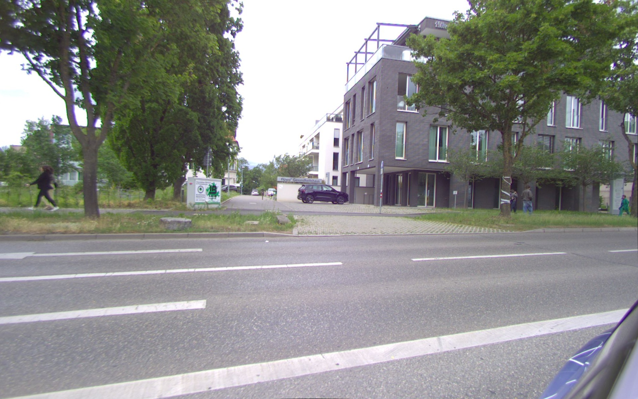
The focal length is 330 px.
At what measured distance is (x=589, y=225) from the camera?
502 inches

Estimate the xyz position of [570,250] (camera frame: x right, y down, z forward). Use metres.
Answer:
(6.44, 1.32, 8.31)

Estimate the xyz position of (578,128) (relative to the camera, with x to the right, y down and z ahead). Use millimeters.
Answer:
(21881, -5358, 27368)

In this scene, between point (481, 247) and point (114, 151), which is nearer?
point (481, 247)

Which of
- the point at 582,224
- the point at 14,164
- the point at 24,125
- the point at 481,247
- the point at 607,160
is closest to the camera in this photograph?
the point at 481,247

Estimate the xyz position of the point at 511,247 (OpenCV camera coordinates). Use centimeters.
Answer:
(505, 129, 846)

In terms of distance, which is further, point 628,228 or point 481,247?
point 628,228

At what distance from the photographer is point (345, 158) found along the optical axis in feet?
107

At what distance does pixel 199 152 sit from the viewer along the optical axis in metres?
18.1

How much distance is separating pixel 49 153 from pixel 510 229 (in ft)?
98.7

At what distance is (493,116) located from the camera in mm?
13650

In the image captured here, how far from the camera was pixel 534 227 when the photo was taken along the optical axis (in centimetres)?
1205

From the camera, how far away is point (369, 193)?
33563 mm

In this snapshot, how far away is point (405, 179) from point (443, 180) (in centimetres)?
287

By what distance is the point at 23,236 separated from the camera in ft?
23.9

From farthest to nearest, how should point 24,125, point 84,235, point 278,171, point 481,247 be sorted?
1. point 24,125
2. point 278,171
3. point 481,247
4. point 84,235

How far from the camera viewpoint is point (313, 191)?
2679cm

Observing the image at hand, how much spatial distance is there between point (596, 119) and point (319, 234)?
30.7m

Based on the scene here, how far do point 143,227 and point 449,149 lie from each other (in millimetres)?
20240

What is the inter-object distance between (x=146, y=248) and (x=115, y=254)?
67 centimetres

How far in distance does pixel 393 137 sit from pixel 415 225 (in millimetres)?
12577

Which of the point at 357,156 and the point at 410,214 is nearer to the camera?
the point at 410,214

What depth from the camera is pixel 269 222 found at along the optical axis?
11225 millimetres
